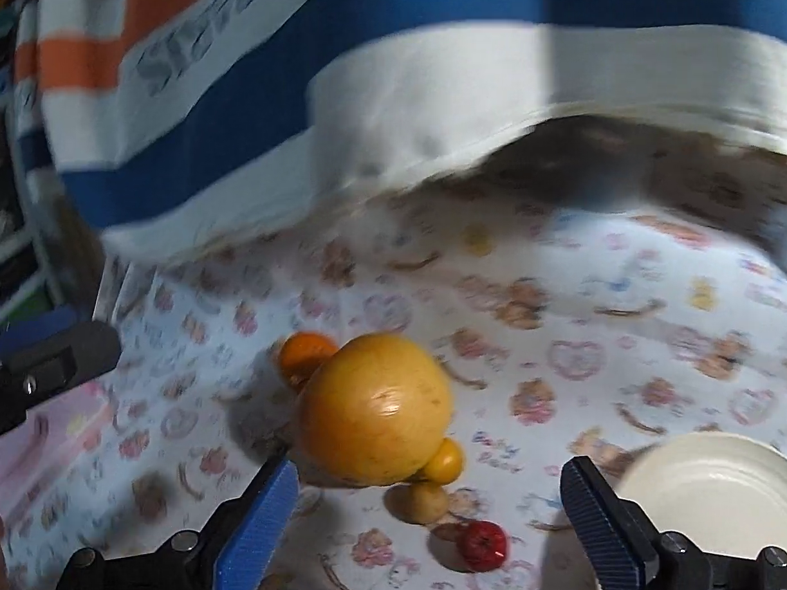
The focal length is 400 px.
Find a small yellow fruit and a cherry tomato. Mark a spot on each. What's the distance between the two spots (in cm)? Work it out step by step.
Small yellow fruit: pixel (446, 464), depth ~ 22.0 cm
Cherry tomato: pixel (481, 539), depth ~ 18.1 cm
Gap in the image plane ~ 3.4 cm
Depth gap = 22.0 - 18.1 = 3.9 cm
Total distance = sqrt(gap in the image plane**2 + depth gap**2) = sqrt(3.4**2 + 3.9**2) = 5.2 cm
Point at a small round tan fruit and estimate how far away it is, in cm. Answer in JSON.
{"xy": [424, 502], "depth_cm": 20.4}
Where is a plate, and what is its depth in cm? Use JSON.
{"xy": [731, 493], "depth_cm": 19.2}
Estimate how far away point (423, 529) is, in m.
0.209
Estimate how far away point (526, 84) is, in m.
0.121
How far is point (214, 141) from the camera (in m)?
0.193
